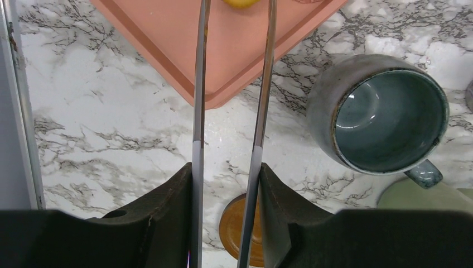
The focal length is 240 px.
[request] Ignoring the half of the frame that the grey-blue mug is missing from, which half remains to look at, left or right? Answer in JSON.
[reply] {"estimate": "right"}
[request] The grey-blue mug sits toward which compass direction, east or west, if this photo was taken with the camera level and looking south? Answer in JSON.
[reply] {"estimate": "west"}
